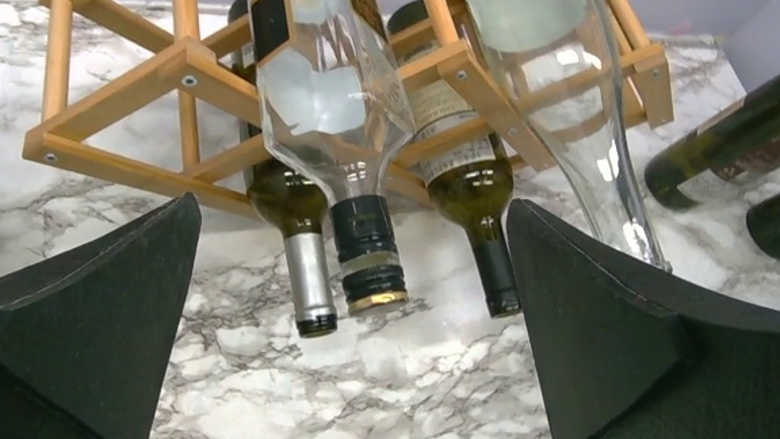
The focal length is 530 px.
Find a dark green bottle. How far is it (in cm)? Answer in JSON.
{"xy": [773, 220], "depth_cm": 60.2}
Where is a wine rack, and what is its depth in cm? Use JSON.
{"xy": [184, 64], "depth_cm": 25.1}
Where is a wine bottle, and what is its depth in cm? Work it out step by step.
Location: (753, 137)
Edges: (718, 113), (758, 179)
Span in pixels = sqrt((758 - 718)^2 + (179 - 113)^2) = 77 px
Physical span: about 7.5 cm
Depth = focal length * physical span / span in pixels = 530 * 7.5 / 77 = 51.6 cm
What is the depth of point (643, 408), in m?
0.076
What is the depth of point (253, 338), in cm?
42.6
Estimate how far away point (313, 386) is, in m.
0.421
